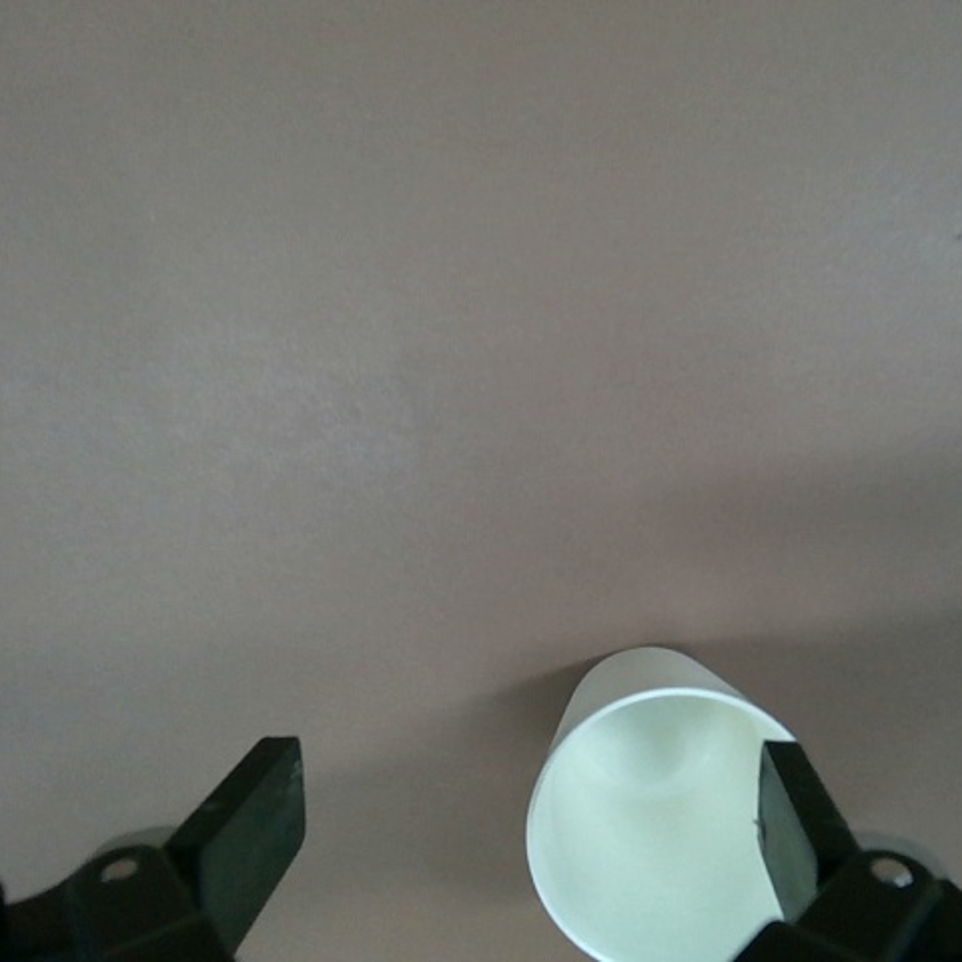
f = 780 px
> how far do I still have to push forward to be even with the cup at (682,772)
11.1 centimetres
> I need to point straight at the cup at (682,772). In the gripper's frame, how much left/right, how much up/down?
4.7 centimetres to the right, 4.9 centimetres down
